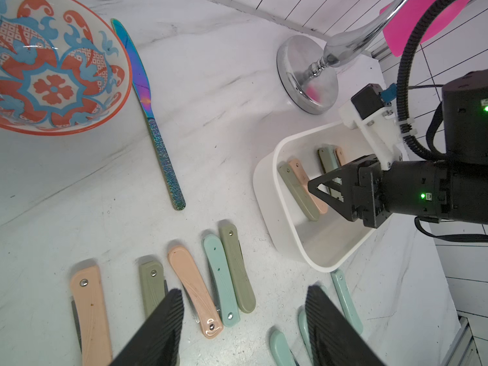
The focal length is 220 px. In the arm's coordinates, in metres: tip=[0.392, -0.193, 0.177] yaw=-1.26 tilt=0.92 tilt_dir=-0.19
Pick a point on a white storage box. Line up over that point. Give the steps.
White storage box: at (317, 235)
Where the gripper would land: (156, 269)
Gap right in the image: about 0.247 m
Gap up in the image: about 0.035 m
Image right, in the arm's axes = (cos(yaw), sin(yaw)) = (cos(-1.26), sin(-1.26)) = (0.306, -0.952)
Image up, in the arm's axes = (-sin(yaw), cos(yaw)) = (0.952, 0.306)
Move = gap right * image right + gap up * image up = 0.247 * (0.306, -0.952) + 0.035 * (0.952, 0.306) = (0.109, -0.224) m
Goal = tip + move = (0.392, -0.193) + (0.109, -0.224) = (0.501, -0.417) m
Length of the move = sqrt(0.109^2 + (-0.224)^2) = 0.249 m
Already lined up (within 0.02 m)? 0.249 >= 0.02, so no
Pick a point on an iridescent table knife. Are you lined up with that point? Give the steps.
Iridescent table knife: at (140, 77)
Where the gripper would land: (156, 269)
Gap right in the image: about -0.038 m
Gap up in the image: about 0.200 m
Image right, in the arm's axes = (cos(yaw), sin(yaw)) = (cos(-1.26), sin(-1.26)) = (0.306, -0.952)
Image up, in the arm's axes = (-sin(yaw), cos(yaw)) = (0.952, 0.306)
Move = gap right * image right + gap up * image up = -0.038 * (0.306, -0.952) + 0.200 * (0.952, 0.306) = (0.179, 0.097) m
Goal = tip + move = (0.392, -0.193) + (0.179, 0.097) = (0.571, -0.096) m
Length of the move = sqrt(0.179^2 + 0.097^2) = 0.204 m
Lined up (within 0.02 m)? 0.204 >= 0.02, so no
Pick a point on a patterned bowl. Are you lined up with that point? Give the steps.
Patterned bowl: at (21, 55)
Where the gripper would land: (156, 269)
Gap right in the image: about -0.136 m
Gap up in the image: about 0.173 m
Image right, in the arm's axes = (cos(yaw), sin(yaw)) = (cos(-1.26), sin(-1.26)) = (0.306, -0.952)
Image up, in the arm's axes = (-sin(yaw), cos(yaw)) = (0.952, 0.306)
Move = gap right * image right + gap up * image up = -0.136 * (0.306, -0.952) + 0.173 * (0.952, 0.306) = (0.123, 0.182) m
Goal = tip + move = (0.392, -0.193) + (0.123, 0.182) = (0.515, -0.011) m
Length of the move = sqrt(0.123^2 + 0.182^2) = 0.220 m
Lined up (within 0.02 m)? 0.220 >= 0.02, so no
